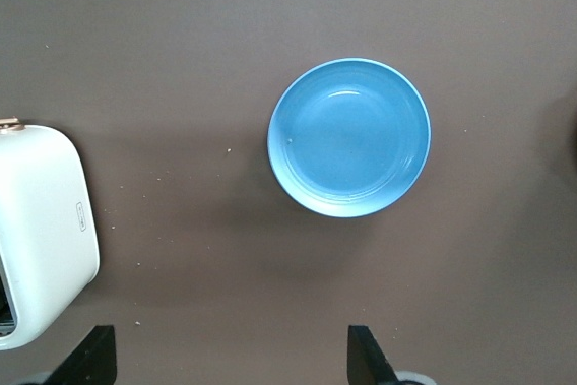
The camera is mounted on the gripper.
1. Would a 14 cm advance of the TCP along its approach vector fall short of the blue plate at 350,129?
Yep
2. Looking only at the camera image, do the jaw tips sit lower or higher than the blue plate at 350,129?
In the camera image, the jaw tips appear lower than the blue plate at 350,129.
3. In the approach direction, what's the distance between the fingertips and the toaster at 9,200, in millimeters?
Estimated 217 mm.
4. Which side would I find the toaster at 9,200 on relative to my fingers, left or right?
Looks like left.
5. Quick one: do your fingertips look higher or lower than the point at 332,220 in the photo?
In the photo, the fingertips appear lower than the point at 332,220.
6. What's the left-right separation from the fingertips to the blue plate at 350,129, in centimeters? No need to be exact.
Around 13 cm to the right.
